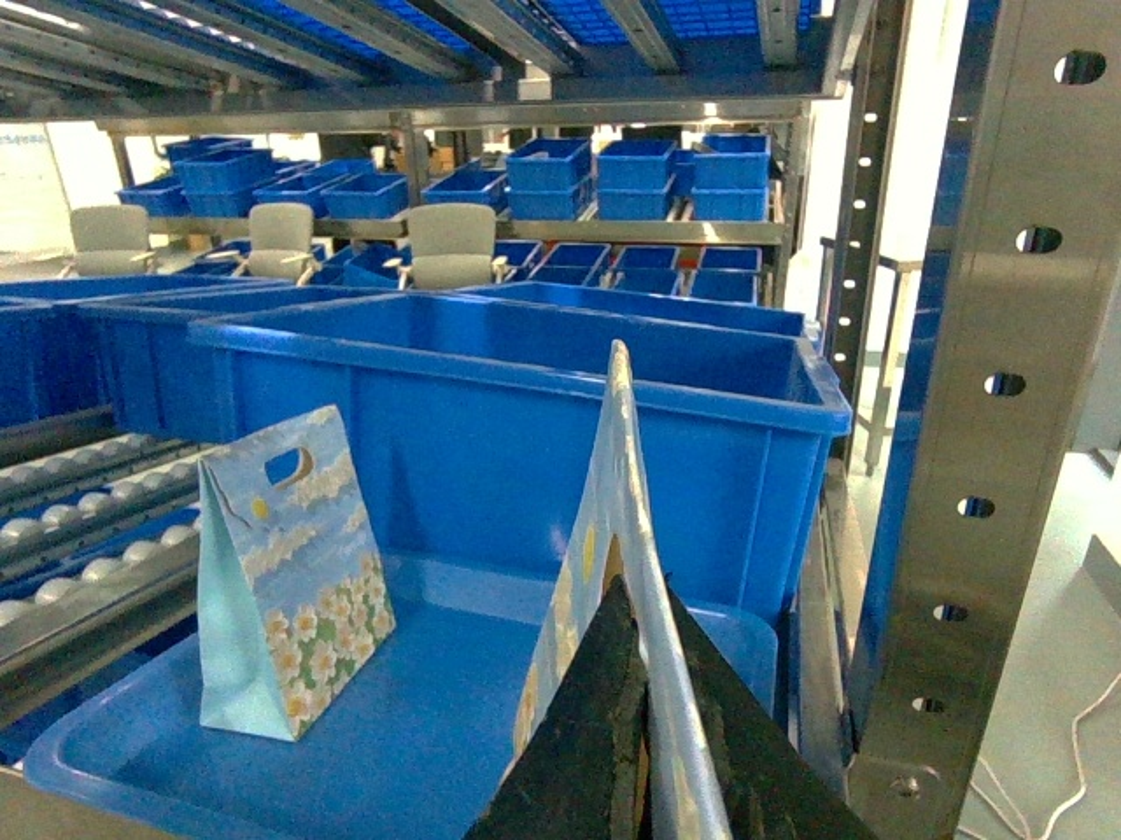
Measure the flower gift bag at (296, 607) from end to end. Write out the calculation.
Real size ≈ 17.1 cm
Edge pixels: (293, 419), (299, 738)
Size in pixels = √((299 - 293)² + (738 - 419)²) = 319 px
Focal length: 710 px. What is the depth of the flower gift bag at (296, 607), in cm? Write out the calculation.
Distance = focal length · real size / size in pixels = 710 · 17.1 / 319 = 38.1 cm
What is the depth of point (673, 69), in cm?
90.7
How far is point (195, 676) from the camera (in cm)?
39.2
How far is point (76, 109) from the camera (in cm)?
122.3
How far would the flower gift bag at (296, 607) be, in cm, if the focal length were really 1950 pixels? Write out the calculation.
Distance = focal length · real size / size in pixels = 1950 · 17.1 / 319 = 104.5 cm
